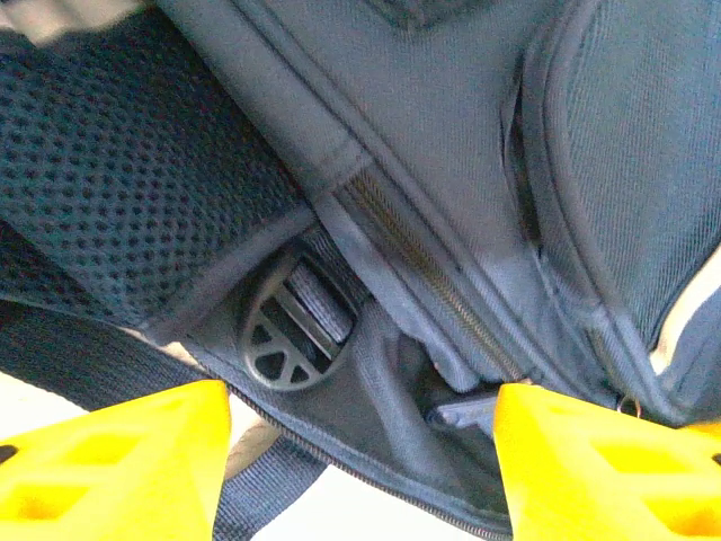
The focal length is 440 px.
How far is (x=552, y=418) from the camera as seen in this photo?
74mm

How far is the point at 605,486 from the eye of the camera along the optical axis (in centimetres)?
5.7

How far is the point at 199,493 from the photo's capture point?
3.14 inches

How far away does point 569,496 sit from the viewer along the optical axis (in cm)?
6.4

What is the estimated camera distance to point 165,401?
0.08 metres

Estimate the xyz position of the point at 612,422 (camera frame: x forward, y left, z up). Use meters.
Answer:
(0.073, -0.043, -0.026)

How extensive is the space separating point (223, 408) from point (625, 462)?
2.93 inches

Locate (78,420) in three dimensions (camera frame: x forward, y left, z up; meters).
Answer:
(0.073, 0.047, -0.025)

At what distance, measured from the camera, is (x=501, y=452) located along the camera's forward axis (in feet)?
0.30

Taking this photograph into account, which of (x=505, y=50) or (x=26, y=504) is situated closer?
(x=26, y=504)

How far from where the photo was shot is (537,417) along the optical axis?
75 mm

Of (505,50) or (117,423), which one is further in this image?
(505,50)

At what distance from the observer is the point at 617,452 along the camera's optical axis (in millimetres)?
72

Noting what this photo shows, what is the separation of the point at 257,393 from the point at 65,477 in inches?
2.38
